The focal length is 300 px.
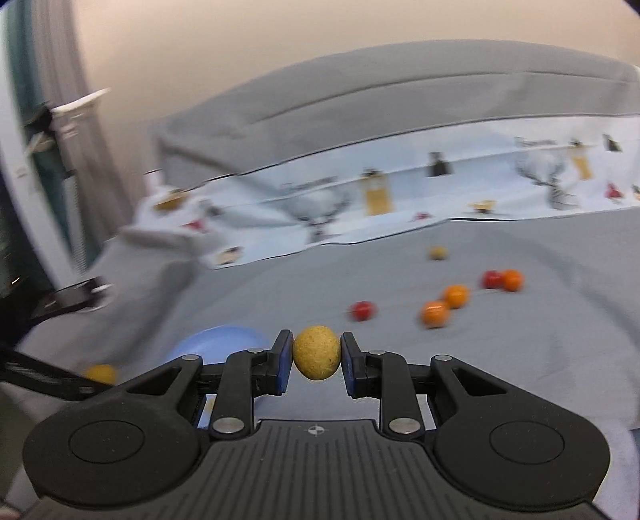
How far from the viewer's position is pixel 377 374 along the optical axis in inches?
3.66

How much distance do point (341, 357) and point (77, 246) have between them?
0.943 m

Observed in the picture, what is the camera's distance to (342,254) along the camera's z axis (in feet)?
2.007

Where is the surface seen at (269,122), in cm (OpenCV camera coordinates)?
(-12.0, -36.0, 67.5)

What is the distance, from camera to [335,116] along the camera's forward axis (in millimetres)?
648

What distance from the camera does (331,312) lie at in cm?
48.6

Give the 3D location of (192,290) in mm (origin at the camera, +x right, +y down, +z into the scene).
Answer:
(-283, 50, 634)

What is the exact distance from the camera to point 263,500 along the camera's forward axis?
0.037 m

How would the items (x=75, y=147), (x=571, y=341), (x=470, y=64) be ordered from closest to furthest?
(x=571, y=341) → (x=470, y=64) → (x=75, y=147)

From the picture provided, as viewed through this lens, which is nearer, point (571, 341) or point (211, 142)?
point (571, 341)

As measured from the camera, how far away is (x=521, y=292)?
389 millimetres

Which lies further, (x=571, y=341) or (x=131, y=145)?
(x=131, y=145)

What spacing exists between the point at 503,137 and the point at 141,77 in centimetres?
114.9

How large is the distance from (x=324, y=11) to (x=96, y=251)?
1070 millimetres

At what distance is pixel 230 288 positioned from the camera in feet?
2.016

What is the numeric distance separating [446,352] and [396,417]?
1.111 ft

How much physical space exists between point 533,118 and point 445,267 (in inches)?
19.73

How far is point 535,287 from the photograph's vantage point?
38.4cm

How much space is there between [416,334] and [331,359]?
1.020 ft

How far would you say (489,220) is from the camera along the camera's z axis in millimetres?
551

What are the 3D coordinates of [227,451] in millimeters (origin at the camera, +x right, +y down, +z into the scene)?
(-17, 35, 48)

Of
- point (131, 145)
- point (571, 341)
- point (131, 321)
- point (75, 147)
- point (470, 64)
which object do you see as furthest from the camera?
point (131, 145)

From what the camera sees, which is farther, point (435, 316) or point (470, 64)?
point (470, 64)
